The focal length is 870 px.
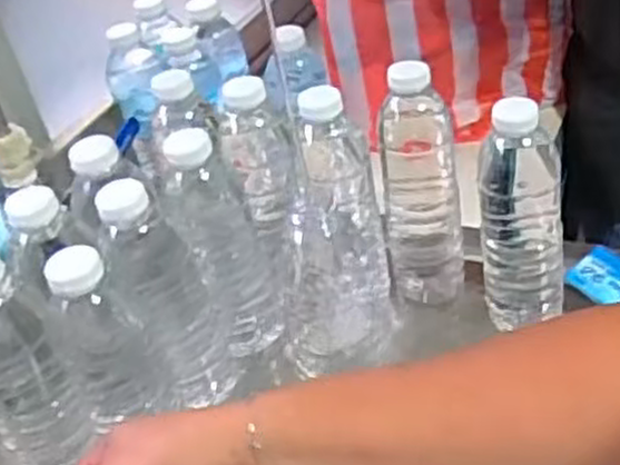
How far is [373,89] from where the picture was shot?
93.8 centimetres

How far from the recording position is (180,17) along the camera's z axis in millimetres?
914

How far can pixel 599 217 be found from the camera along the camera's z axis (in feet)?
3.21

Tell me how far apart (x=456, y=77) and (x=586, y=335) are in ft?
1.88

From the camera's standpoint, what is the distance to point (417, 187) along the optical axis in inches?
27.26

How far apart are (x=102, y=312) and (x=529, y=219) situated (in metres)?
0.30

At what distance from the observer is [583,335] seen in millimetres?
393

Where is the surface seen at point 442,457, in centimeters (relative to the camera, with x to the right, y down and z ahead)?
(6.4, 10.8, 41.7)

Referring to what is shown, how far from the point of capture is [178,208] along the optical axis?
615mm

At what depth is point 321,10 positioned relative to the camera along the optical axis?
0.91 metres

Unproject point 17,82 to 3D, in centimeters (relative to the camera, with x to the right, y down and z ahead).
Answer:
(-26.9, -14.1, 84.0)

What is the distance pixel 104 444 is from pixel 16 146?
294 millimetres

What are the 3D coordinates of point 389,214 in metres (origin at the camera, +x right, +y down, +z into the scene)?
(0.062, -0.015, 0.670)

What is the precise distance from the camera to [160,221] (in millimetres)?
603

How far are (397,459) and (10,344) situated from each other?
0.882 feet

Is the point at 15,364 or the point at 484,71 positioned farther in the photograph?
the point at 484,71

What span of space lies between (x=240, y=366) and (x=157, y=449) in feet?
0.93

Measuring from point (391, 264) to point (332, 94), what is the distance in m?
0.17

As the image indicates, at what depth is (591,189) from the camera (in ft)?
3.12
